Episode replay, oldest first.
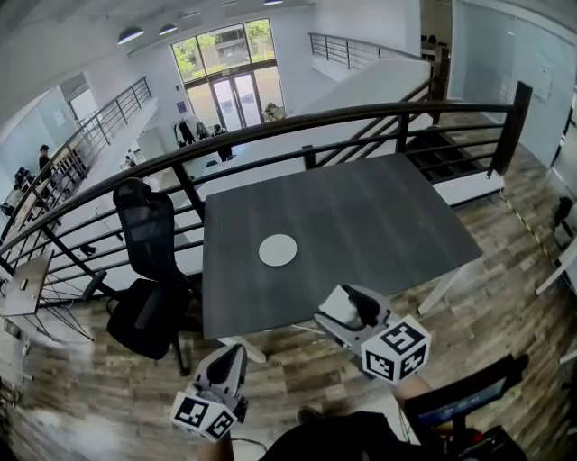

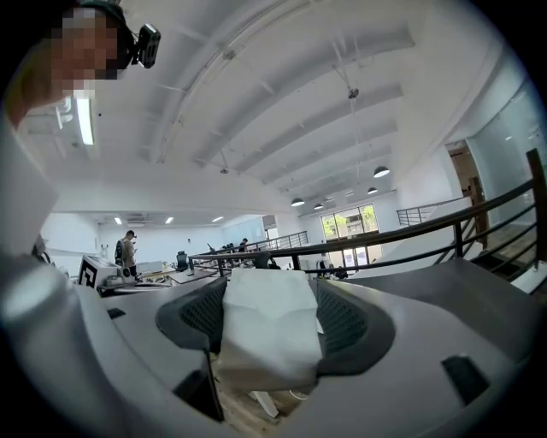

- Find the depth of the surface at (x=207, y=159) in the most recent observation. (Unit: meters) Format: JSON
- {"answer_m": 3.39}
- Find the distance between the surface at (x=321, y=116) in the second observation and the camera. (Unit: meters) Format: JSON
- {"answer_m": 2.77}
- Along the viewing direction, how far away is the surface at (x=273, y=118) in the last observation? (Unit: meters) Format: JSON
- {"answer_m": 2.71}
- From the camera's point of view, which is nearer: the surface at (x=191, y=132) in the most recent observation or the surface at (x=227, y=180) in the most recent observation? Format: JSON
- {"answer": "surface at (x=191, y=132) in the most recent observation"}
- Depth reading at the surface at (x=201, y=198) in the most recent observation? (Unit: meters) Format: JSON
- {"answer_m": 3.61}
